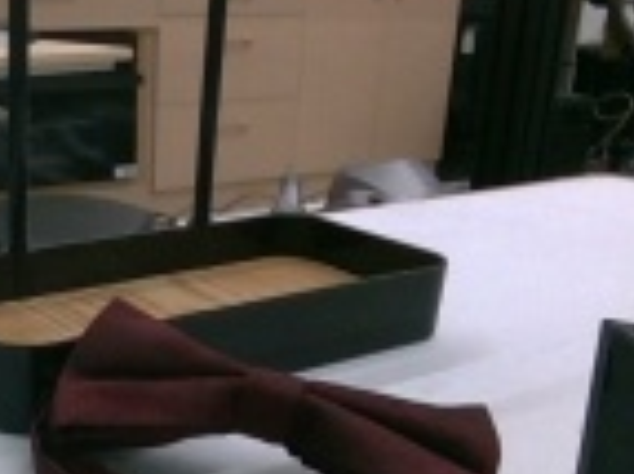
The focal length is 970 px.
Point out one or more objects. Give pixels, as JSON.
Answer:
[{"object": "black tray", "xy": [183, 312]}, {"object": "dark maroon bow tie", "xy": [272, 458]}]

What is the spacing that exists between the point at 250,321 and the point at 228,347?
12 mm

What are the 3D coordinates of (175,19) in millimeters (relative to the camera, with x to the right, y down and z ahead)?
(-411, -615, 2774)

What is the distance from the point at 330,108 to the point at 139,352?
2.974 meters

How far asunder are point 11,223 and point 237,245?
0.365 feet

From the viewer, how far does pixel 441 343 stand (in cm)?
39.6

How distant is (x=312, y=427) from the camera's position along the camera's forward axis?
0.851ft

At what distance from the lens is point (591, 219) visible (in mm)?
625

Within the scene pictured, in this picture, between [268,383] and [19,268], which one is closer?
[268,383]

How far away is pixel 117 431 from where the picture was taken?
0.252 m

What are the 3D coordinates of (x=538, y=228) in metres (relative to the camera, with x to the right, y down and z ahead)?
(0.121, -0.003, 0.593)

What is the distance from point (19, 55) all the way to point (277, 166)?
2789 mm

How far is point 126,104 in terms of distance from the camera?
276.1 centimetres

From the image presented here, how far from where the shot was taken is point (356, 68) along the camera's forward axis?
3.241 metres

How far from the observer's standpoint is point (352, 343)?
0.366m

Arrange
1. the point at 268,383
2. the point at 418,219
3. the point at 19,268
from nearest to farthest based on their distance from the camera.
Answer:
the point at 268,383
the point at 19,268
the point at 418,219

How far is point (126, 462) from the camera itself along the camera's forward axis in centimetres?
27.3

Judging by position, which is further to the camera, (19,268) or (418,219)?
(418,219)
